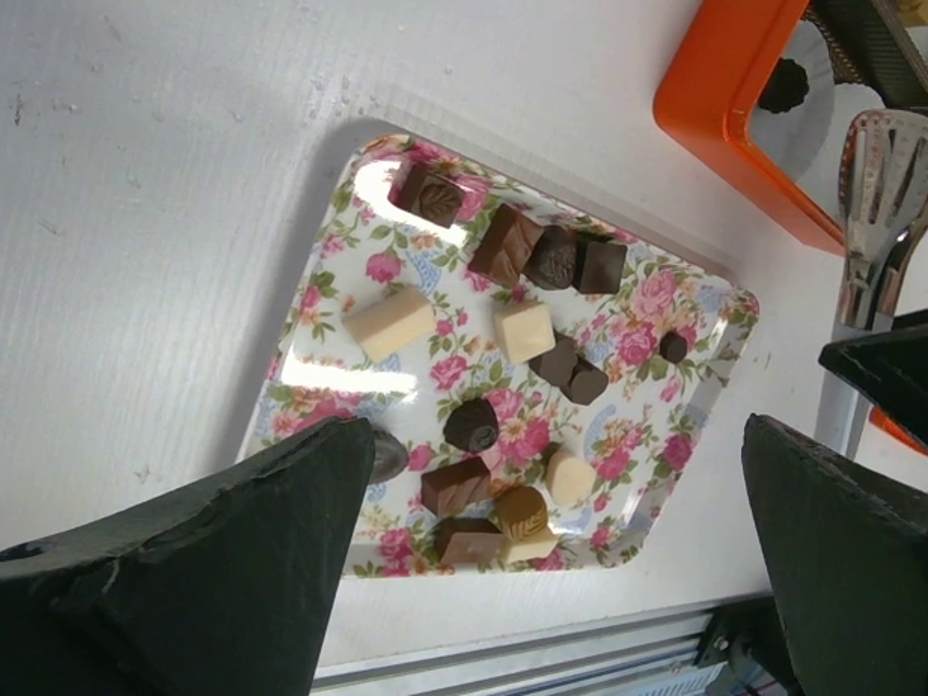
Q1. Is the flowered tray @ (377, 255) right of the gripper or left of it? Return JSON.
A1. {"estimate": "left"}

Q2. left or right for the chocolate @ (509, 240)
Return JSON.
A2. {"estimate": "left"}

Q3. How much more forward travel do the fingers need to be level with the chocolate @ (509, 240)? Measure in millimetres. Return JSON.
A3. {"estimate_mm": 148}

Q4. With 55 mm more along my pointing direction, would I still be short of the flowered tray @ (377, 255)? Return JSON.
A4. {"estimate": true}

